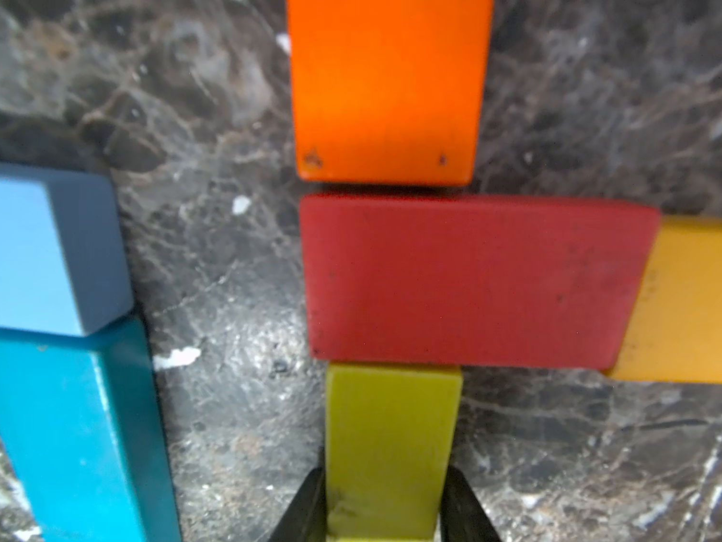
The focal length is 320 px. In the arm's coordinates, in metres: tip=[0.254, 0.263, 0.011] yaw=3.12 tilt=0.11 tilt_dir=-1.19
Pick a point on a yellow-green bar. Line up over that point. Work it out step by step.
Yellow-green bar: pixel (391, 429)
Spot straight below the gripper: (383, 478)
Gap right in the image ≈ 0.002 m
Gap up in the image ≈ 0.029 m
Image right, in the arm's axes = (cos(yaw), sin(yaw)) = (cos(3.12), sin(3.12)) = (-1.000, 0.022)
Image up, in the arm's axes = (-sin(yaw), cos(yaw)) = (-0.022, -1.000)
Move = gap right × image right + gap up × image up = 0.002 × (-1.000, 0.022) + 0.029 × (-0.022, -1.000) = (-0.003, -0.029) m
Goal = tip + move = (0.254, 0.263) + (-0.003, -0.029) = (0.251, 0.234) m
Length of the move = √((-0.003)² + (-0.029)²) = 0.029 m
Already lined up (within 0.02 m)? 0.029 ≥ 0.02, so no
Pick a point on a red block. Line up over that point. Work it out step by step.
Red block: pixel (473, 281)
Spot straight below the gripper: (383, 478)
Gap right in the image ≈ 0.017 m
Gap up in the image ≈ 0.061 m
Image right, in the arm's axes = (cos(yaw), sin(yaw)) = (cos(3.12), sin(3.12)) = (-1.000, 0.022)
Image up, in the arm's axes = (-sin(yaw), cos(yaw)) = (-0.022, -1.000)
Move = gap right × image right + gap up × image up = 0.017 × (-1.000, 0.022) + 0.061 × (-0.022, -1.000) = (-0.018, -0.061) m
Goal = tip + move = (0.254, 0.263) + (-0.018, -0.061) = (0.236, 0.202) m
Length of the move = √((-0.018)² + (-0.061)²) = 0.064 m
Already lined up (within 0.02 m)? 0.064 ≥ 0.02, so no
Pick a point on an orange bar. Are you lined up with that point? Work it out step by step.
Orange bar: pixel (385, 90)
Spot straight below the gripper: (383, 478)
Gap right in the image ≈ 0.000 m
Gap up in the image ≈ 0.090 m
Image right, in the arm's axes = (cos(yaw), sin(yaw)) = (cos(3.12), sin(3.12)) = (-1.000, 0.022)
Image up, in the arm's axes = (-sin(yaw), cos(yaw)) = (-0.022, -1.000)
Move = gap right × image right + gap up × image up = 0.000 × (-1.000, 0.022) + 0.090 × (-0.022, -1.000) = (-0.002, -0.090) m
Goal = tip + move = (0.254, 0.263) + (-0.002, -0.090) = (0.252, 0.173) m
Length of the move = √((-0.002)² + (-0.090)²) = 0.090 m
Lined up (within 0.02 m)? 0.090 ≥ 0.02, so no
